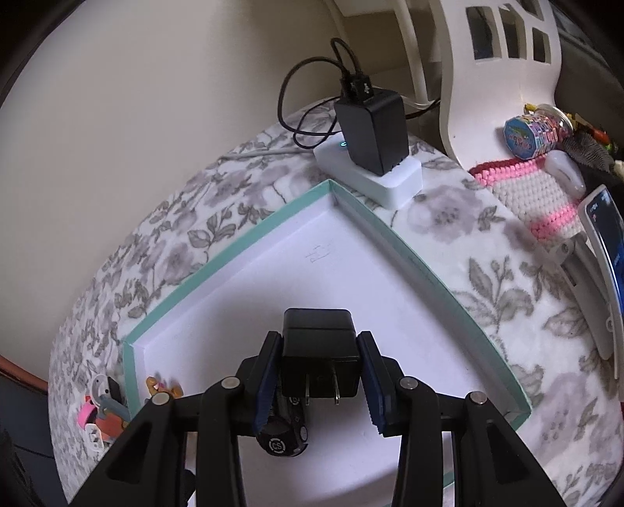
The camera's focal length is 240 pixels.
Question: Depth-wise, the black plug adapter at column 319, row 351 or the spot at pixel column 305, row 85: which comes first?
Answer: The black plug adapter at column 319, row 351

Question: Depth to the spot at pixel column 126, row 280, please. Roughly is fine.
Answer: 318 mm

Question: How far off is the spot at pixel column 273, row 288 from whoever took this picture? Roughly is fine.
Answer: 201 mm

